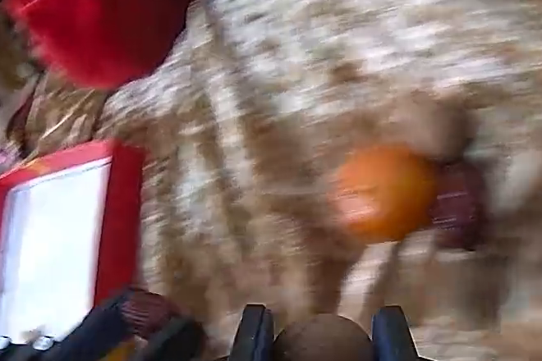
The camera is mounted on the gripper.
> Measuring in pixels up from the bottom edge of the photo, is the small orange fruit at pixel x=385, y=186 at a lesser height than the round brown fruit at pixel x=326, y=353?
No
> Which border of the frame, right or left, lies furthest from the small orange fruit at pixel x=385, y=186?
Left
